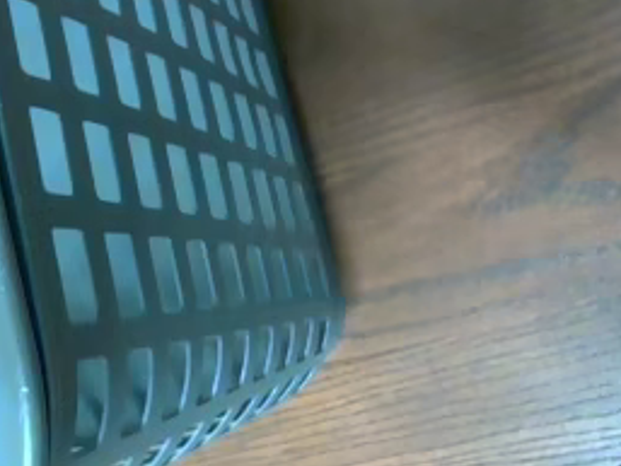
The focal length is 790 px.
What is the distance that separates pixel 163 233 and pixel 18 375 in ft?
0.288

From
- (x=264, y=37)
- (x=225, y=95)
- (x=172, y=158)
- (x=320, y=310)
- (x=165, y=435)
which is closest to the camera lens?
(x=165, y=435)

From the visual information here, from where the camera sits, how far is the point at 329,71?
1.413 ft

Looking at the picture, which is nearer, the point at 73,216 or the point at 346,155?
the point at 73,216

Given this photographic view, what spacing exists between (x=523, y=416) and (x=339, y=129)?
0.560ft

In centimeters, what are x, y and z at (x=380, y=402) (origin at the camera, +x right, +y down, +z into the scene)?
(3.4, 8.7, 41.2)

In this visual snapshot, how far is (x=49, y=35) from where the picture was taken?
206 mm

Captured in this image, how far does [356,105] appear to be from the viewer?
0.423 metres

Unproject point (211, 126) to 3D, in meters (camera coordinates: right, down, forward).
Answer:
(-0.040, -0.042, 0.306)

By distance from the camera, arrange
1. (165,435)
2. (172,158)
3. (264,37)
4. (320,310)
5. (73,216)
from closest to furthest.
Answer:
(73,216) < (165,435) < (172,158) < (320,310) < (264,37)

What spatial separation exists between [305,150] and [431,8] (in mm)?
96

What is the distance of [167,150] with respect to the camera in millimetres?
259

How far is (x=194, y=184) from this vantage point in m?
0.270

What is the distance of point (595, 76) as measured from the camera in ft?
1.227

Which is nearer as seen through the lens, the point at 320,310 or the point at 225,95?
the point at 225,95

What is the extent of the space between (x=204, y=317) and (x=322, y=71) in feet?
0.735

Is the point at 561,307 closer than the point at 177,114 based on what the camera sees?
No

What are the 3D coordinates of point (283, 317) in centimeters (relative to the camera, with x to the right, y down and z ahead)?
(-1.2, 3.4, 31.7)

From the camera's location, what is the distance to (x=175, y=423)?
0.216 meters

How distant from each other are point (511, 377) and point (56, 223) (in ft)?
0.872

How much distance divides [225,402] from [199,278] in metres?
0.042

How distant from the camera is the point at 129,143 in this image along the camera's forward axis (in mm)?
235

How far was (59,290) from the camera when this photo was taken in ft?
0.567
